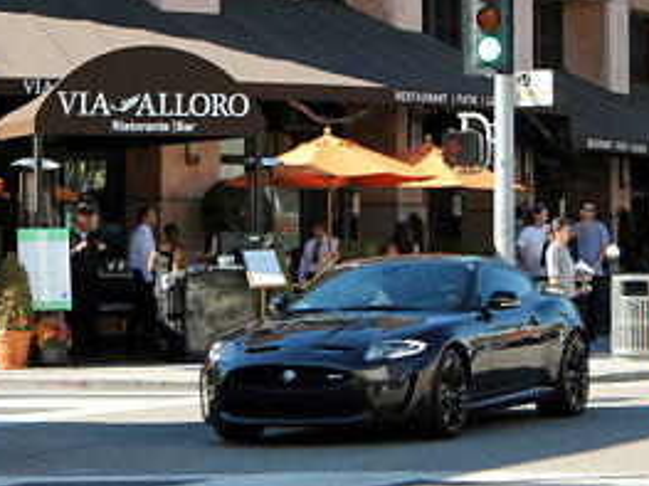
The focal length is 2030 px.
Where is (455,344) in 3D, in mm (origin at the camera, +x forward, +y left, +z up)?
(16703, -1064, -824)

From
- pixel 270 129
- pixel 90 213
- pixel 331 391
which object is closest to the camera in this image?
pixel 331 391

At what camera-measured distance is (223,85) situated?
26.5 metres

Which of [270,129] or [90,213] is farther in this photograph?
[270,129]

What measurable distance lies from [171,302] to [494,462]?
1191cm

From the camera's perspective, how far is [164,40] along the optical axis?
30237mm

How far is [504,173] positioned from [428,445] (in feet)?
28.5

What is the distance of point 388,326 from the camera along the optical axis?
53.8 ft

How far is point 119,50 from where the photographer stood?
2571 cm

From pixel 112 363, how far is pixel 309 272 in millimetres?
3541

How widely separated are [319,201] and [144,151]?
4729 millimetres

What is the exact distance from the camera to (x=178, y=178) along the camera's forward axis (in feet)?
104

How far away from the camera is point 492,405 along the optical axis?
17565 millimetres

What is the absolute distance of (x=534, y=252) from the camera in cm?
2923

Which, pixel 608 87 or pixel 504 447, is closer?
pixel 504 447

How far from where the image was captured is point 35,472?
15.2 metres

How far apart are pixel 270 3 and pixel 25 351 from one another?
980 cm

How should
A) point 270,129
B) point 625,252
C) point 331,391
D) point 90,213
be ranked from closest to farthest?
point 331,391, point 90,213, point 270,129, point 625,252

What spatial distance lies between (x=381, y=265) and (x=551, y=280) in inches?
347

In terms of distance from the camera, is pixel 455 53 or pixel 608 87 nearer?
pixel 455 53

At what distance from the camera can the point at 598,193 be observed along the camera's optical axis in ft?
139

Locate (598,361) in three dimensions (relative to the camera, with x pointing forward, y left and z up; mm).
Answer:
(27357, -3636, -1573)

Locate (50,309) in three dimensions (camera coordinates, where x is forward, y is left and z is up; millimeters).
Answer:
(25999, 3516, -858)
